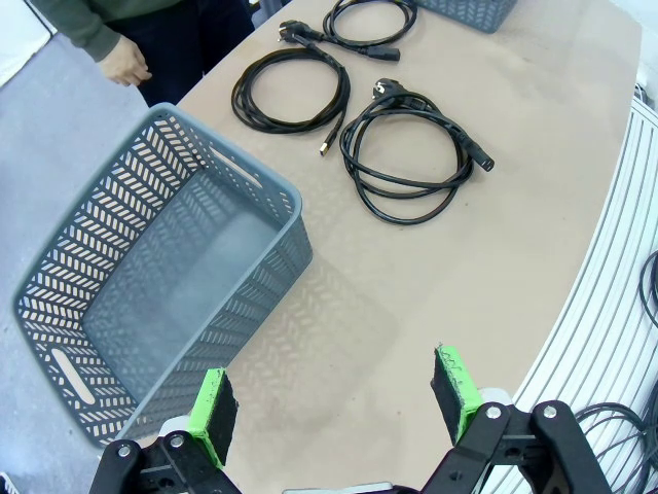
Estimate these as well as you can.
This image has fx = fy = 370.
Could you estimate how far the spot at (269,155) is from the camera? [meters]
approximately 0.462 m

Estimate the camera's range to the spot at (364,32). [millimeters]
approximately 510 mm

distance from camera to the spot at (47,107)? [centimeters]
approximately 166.7 cm

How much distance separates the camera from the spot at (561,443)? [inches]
approximately 2.9 in

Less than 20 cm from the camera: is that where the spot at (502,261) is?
no

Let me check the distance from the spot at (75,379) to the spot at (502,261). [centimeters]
approximately 49.2 cm

